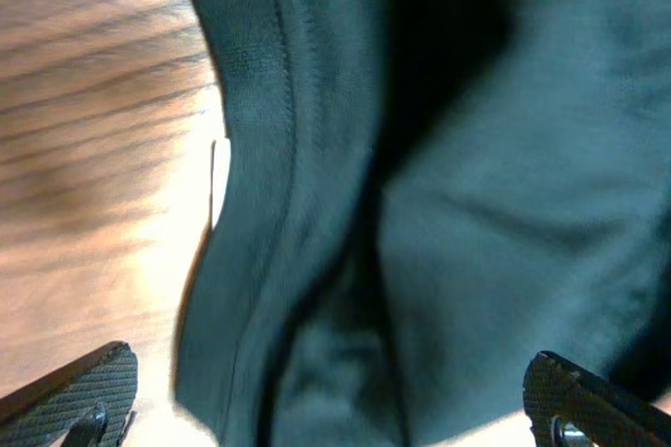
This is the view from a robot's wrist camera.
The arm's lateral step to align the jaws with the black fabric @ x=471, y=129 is 4.8 centimetres to the right.
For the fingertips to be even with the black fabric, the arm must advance 6.9 centimetres.
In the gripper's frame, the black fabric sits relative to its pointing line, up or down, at 3.8 centimetres up.
